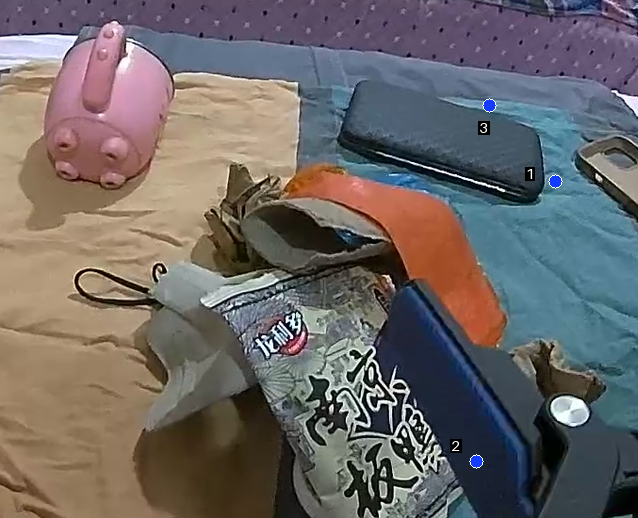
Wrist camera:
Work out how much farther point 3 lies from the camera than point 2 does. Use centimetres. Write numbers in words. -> Thirty-eight centimetres.
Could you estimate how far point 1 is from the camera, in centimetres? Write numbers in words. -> Forty-one centimetres.
